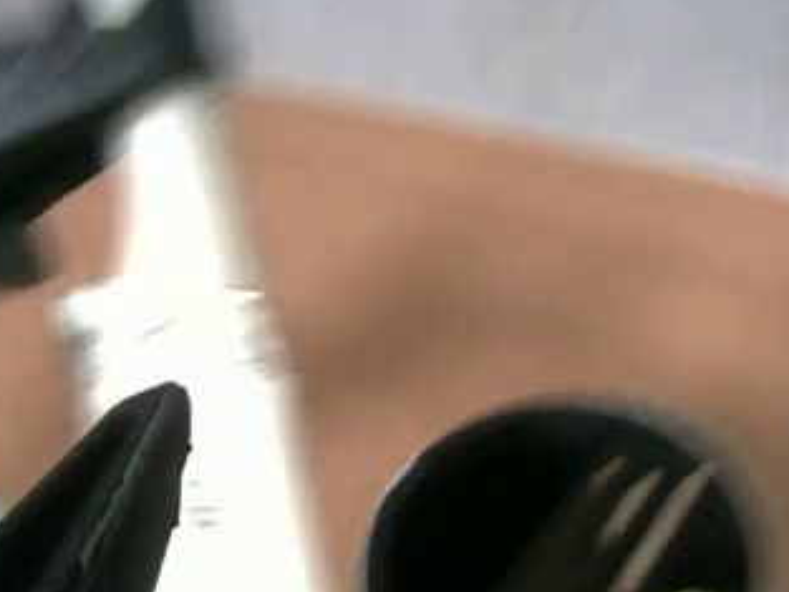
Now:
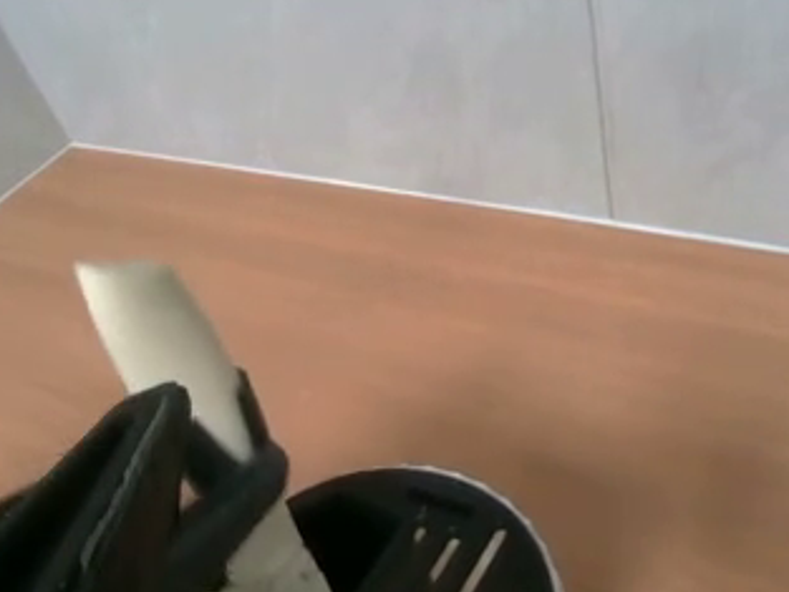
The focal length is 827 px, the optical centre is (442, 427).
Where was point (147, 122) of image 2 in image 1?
[281, 55]
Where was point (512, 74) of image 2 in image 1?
[677, 18]
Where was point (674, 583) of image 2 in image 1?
out of view
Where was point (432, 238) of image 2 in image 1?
[568, 187]
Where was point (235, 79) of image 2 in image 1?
[378, 14]
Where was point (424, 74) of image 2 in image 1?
[580, 15]
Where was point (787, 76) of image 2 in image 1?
out of view
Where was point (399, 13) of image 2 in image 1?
out of view
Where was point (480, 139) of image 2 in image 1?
[631, 87]
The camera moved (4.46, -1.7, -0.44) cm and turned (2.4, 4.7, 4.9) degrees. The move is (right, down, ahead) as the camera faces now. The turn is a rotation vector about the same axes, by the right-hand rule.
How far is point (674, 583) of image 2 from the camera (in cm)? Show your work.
Match in image 1: out of view, so can't triangulate
Depth ≈ 51.0 cm
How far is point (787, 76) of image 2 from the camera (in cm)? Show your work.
Match in image 1: out of view, so can't triangulate
Depth ≈ 53.1 cm
